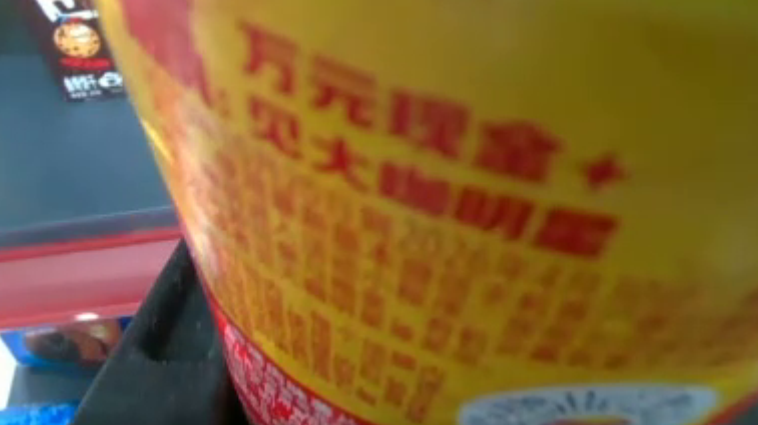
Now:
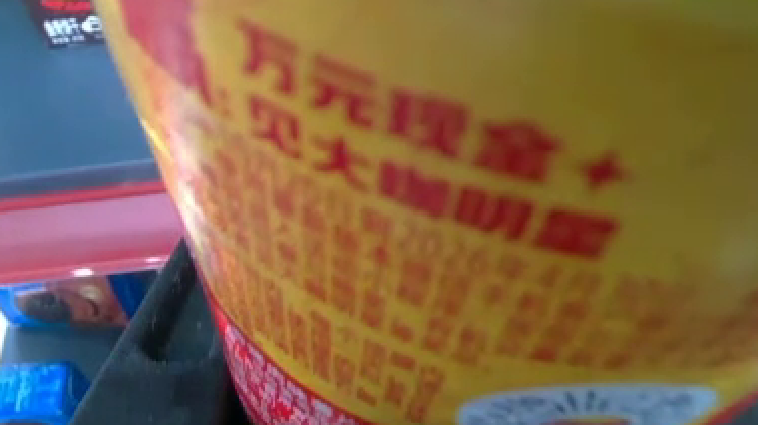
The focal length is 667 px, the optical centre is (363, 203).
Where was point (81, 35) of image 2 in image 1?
[98, 89]
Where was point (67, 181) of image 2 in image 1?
[85, 229]
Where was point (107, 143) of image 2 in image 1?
[119, 193]
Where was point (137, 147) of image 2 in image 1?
[151, 195]
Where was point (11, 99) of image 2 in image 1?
[32, 151]
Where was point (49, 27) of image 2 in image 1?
[68, 82]
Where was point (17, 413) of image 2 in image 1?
out of view
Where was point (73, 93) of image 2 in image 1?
[90, 144]
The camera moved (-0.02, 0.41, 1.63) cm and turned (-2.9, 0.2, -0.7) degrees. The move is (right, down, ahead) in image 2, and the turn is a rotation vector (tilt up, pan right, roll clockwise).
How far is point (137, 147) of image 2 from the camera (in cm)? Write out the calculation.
In image 1: (151, 195)
Lens distortion: small
Without the rotation = (151, 195) rotated by (2.9, -0.2, 0.7) degrees = (148, 159)
Shift in y = 159 - 147 = 12 px
Pixels from centre = 159 - 203 = -44 px
Depth = (focal length × move down - pixels from centre × move ahead) / shift = (667 × 0.41 - (-44) × 1.63) / 12 = (273.47 - (-71.72)) / 12 = 345.19 / 12 = 28.8 cm
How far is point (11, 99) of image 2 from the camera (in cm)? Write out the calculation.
In image 1: (32, 151)
Lens distortion: small
Without the rotation = (32, 151) rotated by (2.9, -0.2, 0.7) degrees = (28, 113)
Shift in x = 28 - 11 = 17 px
Pixels from centre = 28 - 363 = -335 px
Depth = (focal length × move right - pixels from centre × move ahead) / shift = (667 × (-0.02) - (-335) × 1.63) / 17 = (-13.34 - (-546.05)) / 17 = 532.71 / 17 = 31.3 cm
